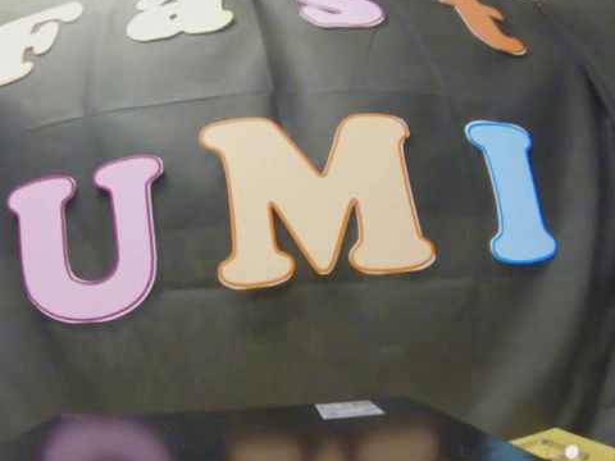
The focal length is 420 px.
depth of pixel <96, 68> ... 74 cm.
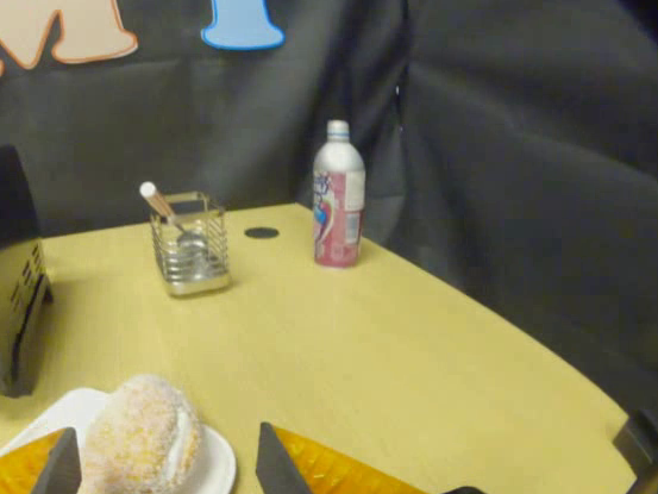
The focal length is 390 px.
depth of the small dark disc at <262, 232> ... 60 cm.
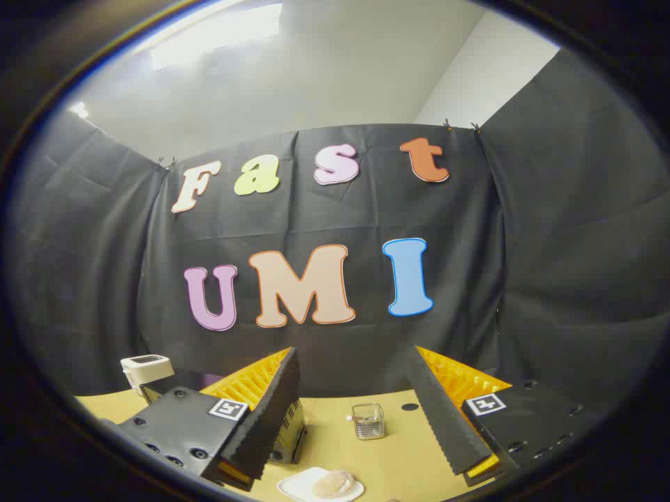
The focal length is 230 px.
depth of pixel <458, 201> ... 83 cm.
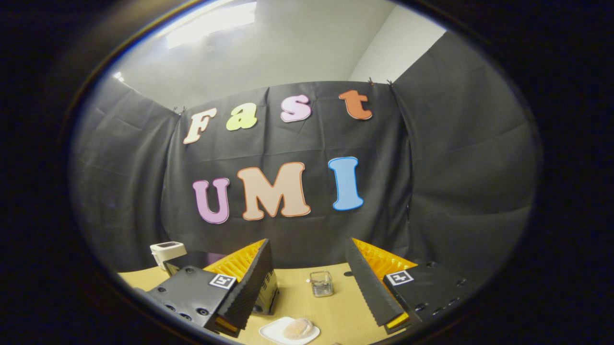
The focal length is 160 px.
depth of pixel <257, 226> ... 76 cm.
